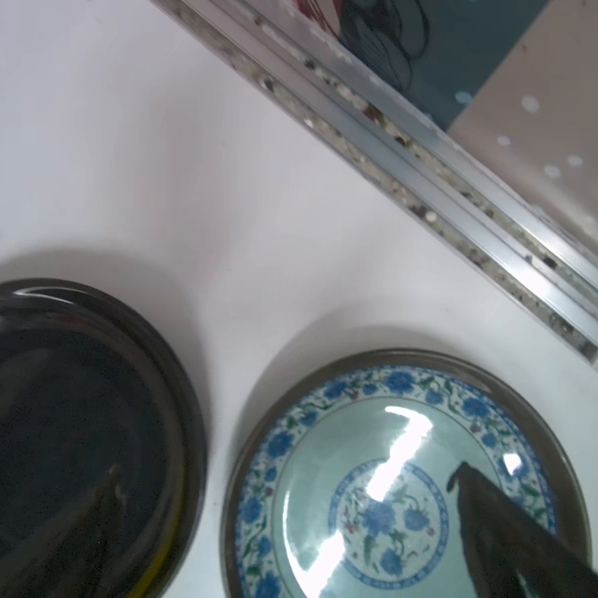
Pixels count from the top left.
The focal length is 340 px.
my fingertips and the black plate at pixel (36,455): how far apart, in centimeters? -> Approximately 14.0cm
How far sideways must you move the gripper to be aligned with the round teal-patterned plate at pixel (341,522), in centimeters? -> Right by 2.3cm
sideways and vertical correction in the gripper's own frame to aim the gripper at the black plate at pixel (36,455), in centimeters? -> Left by 12.3cm, then down by 4.8cm
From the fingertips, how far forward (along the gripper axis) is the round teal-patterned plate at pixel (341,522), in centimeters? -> Approximately 3.3cm
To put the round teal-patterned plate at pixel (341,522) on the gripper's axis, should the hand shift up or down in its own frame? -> Down
